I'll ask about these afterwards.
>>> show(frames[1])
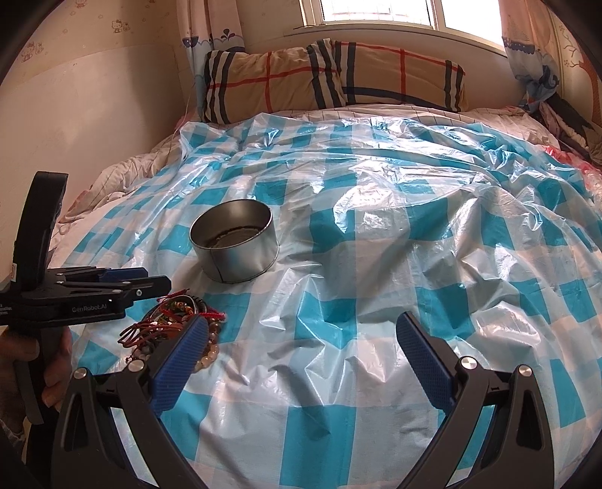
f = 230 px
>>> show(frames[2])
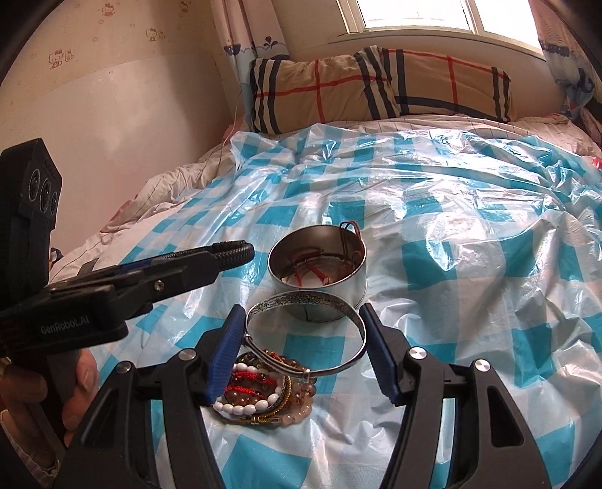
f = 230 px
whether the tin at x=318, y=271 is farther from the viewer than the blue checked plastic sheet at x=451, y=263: yes
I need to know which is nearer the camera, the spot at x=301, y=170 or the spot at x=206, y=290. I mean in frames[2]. the spot at x=206, y=290
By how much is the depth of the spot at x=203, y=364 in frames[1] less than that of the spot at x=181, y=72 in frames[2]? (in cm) 61.3 cm
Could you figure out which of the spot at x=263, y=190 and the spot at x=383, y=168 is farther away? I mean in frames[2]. the spot at x=263, y=190
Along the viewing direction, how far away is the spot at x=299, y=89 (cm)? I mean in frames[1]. about 76.3 cm
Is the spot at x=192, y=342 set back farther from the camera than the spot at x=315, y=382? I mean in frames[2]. yes
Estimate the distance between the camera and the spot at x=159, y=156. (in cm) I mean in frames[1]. about 71.6 cm
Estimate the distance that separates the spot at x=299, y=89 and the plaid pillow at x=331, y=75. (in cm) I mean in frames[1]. about 15.5 cm
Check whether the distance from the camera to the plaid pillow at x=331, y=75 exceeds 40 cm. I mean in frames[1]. yes
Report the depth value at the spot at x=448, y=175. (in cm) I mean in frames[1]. about 31.1 cm
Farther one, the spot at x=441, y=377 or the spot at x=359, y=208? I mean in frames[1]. the spot at x=359, y=208
